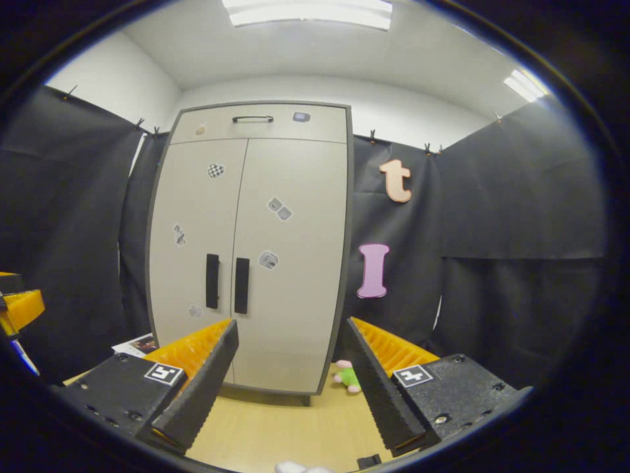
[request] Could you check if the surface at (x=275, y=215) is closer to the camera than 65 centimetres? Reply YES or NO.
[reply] YES
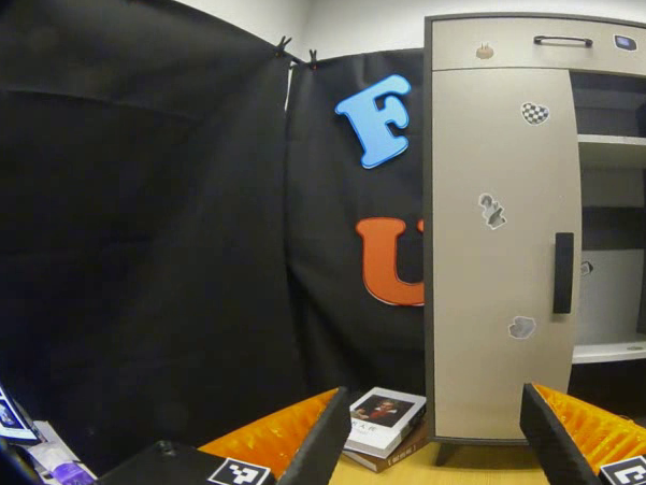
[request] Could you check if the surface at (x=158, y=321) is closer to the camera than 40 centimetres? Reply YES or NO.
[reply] NO
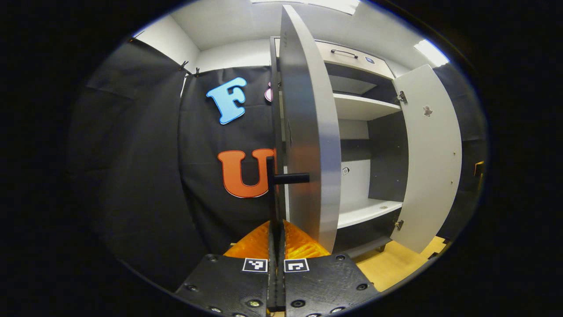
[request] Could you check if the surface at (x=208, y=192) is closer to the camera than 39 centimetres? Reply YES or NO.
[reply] NO
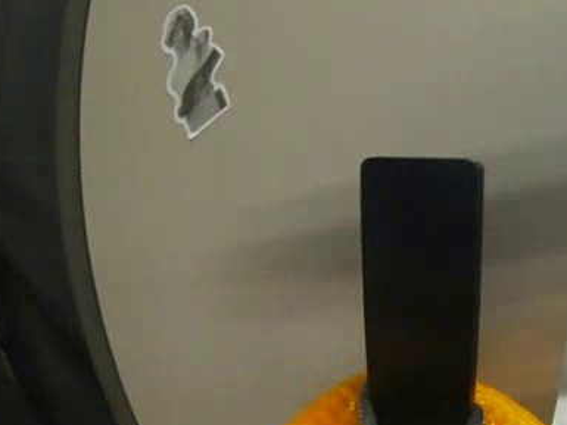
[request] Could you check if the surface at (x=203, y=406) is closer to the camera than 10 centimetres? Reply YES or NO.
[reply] NO
